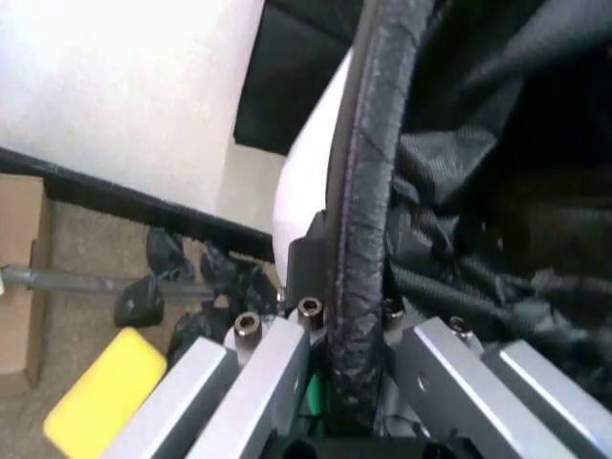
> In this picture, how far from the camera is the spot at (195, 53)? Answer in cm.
32.8
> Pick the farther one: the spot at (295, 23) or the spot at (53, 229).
spot at (53, 229)
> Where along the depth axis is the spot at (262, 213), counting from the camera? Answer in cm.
50.0
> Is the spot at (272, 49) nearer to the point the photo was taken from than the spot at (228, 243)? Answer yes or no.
Yes
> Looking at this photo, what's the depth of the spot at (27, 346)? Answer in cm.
31.8
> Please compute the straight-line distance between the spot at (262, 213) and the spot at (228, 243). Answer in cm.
7.7
